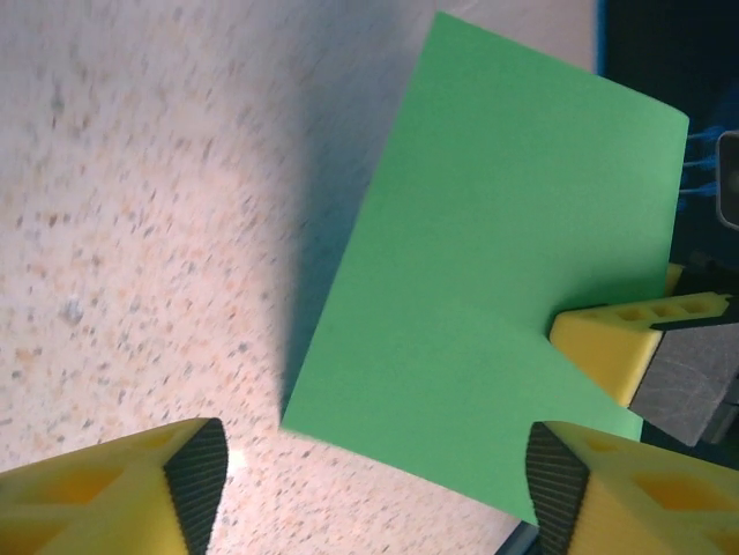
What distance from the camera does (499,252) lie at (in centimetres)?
19.0

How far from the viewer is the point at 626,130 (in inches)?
7.35

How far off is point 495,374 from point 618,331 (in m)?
0.05

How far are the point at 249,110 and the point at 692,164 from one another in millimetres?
653

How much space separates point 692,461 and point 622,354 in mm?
111

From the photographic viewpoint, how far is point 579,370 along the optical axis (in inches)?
7.63

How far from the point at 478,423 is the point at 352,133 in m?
0.17

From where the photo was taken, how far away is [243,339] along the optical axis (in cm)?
20.9

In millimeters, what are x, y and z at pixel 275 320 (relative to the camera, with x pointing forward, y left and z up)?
(223, 47, -22)

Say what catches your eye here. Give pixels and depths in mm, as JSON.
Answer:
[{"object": "sheet", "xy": [497, 254], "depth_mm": 190}]

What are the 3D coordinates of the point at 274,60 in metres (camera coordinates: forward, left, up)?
(0.217, 0.046, 0.105)

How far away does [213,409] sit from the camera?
0.20 m

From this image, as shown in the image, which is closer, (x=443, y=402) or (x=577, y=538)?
(x=577, y=538)

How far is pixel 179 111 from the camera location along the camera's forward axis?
183 mm

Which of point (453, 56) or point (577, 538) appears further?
point (453, 56)

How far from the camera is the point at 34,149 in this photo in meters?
0.15

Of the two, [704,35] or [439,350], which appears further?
[704,35]

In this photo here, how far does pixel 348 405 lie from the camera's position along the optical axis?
0.20 metres
